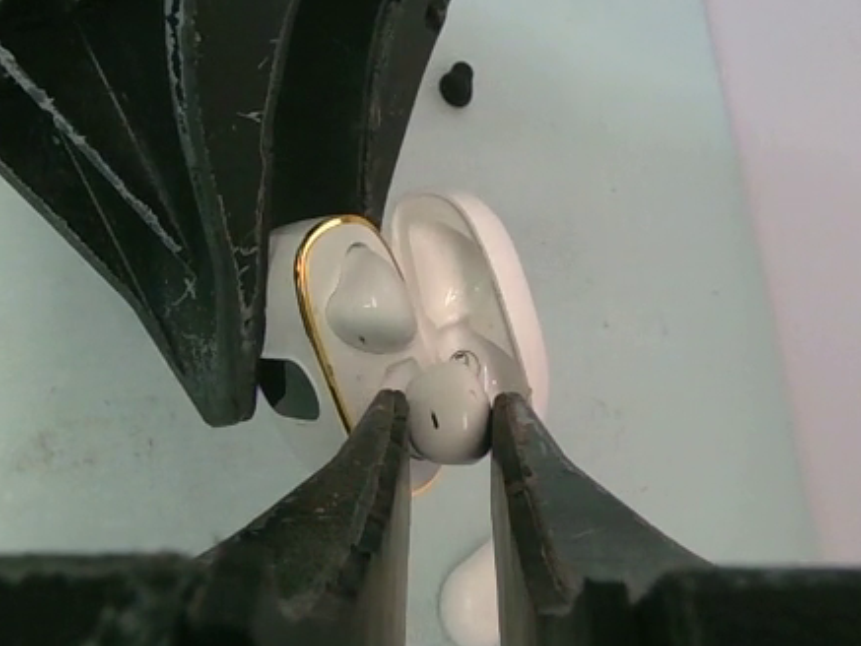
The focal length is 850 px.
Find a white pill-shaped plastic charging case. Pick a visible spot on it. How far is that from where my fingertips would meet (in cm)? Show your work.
Where the fingertips would meet: pixel (450, 410), depth ≈ 14.9 cm
White pill-shaped plastic charging case: pixel (402, 298), depth ≈ 14.6 cm
Forward = object depth − fingertip depth = 14.6 − 14.9 = -0.3 cm
Right of the fingertips ≈ -0.8 cm
Down from the fingertips ≈ -2.0 cm
Straight-line distance = √(forward² + right² + down²) = √((-0.3)² + (-0.8)² + (-2.0)²) = 2.2 cm
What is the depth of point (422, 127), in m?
0.450
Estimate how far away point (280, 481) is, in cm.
34.2
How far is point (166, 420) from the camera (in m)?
0.314
